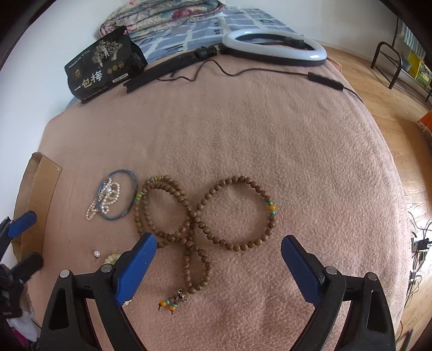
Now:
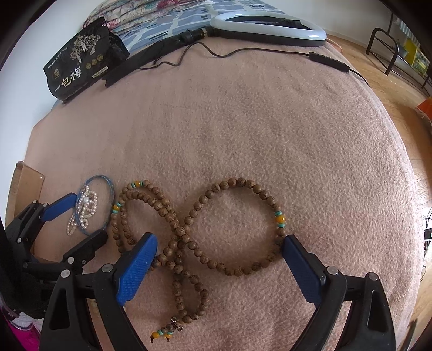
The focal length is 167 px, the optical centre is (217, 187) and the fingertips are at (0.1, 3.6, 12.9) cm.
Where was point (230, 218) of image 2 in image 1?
[232, 206]
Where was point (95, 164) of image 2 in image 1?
[118, 160]
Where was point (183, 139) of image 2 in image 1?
[198, 144]
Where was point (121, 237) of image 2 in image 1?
[141, 220]
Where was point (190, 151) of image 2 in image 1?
[204, 154]
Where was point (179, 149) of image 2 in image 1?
[194, 152]
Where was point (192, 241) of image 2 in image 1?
[202, 221]
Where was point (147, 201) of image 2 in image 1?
[168, 190]
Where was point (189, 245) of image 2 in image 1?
[199, 225]
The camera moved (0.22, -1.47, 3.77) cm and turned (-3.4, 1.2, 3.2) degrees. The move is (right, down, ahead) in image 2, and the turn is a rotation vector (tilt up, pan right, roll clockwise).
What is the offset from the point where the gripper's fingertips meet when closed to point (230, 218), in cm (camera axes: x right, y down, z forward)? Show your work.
Match in image 1: (232, 206)
Lens distortion: small
With the camera's turn undone = (232, 206) rotated by (3.4, -1.2, -3.2) degrees = (229, 195)
Parallax in y = 195 - 218 = -23 px
Pixels from centre = 195 - 187 = 8 px
Depth = (focal length × move down - pixels from centre × move ahead) / parallax = (167 × (-1.47) - 8 × 3.77) / (-23) = (-245.49 - 30.16) / (-23) = -275.65 / (-23) = 12.0 cm
Right of the camera = (x - centre x) × depth / focal length = (230 - 217) × 12.0 / 167 = 0.9 cm
Down from the camera = (y - centre y) × depth / focal length = (218 - 187) × 12.0 / 167 = 2.2 cm
Offset = (right, down, depth) - fingertips = (0.9, 2.2, 12.0) - (0.1, 3.6, 12.9) = (0.8, -1.4, -0.9) cm
Would closing now pinch that exact spot? maybe
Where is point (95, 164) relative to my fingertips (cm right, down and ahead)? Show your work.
Match in image 1: (118, 160)
Lens distortion: too large to triangulate
Estimated depth ≈ 16.5 cm
Right of the camera ≈ -15.2 cm
Down from the camera ≈ -2.8 cm
Offset = (right, down, depth) - fingertips = (-15.2, -2.8, 16.5) - (0.1, 3.6, 12.9) = (-15.3, -6.4, 3.6) cm
Would closing now pinch that exact spot? no
